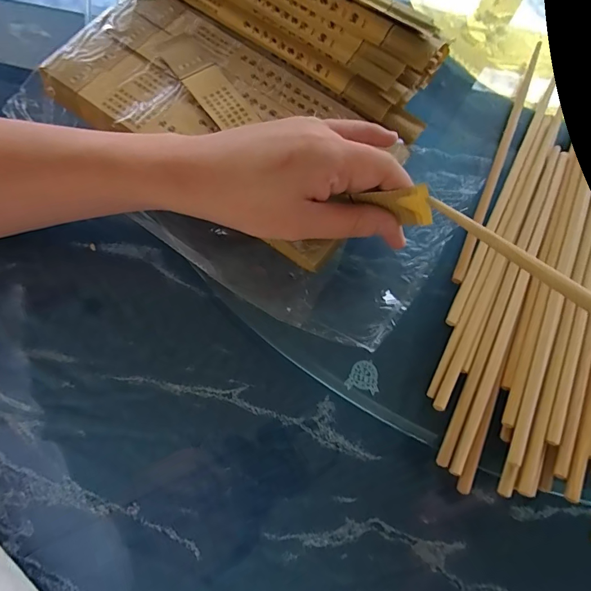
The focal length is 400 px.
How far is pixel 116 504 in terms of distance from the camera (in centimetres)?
27.0

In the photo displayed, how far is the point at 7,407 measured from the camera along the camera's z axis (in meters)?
0.285

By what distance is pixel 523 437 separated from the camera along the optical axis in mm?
242

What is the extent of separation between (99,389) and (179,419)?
63 millimetres

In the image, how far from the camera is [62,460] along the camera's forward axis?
0.276 meters

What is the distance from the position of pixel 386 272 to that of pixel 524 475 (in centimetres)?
16.8

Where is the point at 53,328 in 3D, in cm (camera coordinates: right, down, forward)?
(-18.8, 2.6, 31.4)

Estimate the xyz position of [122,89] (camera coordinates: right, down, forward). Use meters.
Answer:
(-0.133, -0.158, 0.310)

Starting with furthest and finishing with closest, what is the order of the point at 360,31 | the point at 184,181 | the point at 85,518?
the point at 360,31, the point at 85,518, the point at 184,181

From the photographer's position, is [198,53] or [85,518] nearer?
[85,518]

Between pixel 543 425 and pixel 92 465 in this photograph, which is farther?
pixel 92 465

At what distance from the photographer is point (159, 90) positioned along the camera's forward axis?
0.311m

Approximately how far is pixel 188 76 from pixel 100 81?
6.7 cm

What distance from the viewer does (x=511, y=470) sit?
23.6 centimetres

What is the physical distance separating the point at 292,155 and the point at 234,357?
0.513 ft

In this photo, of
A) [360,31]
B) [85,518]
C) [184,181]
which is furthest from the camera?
[360,31]

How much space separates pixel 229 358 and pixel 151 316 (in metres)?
0.071

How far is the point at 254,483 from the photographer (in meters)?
0.540

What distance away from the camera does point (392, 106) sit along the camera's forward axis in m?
0.307

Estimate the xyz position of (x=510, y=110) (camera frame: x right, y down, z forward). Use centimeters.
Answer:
(18.6, -16.0, 34.9)

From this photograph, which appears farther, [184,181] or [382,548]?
[382,548]

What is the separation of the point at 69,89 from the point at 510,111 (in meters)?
0.363

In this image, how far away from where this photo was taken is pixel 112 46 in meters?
0.321
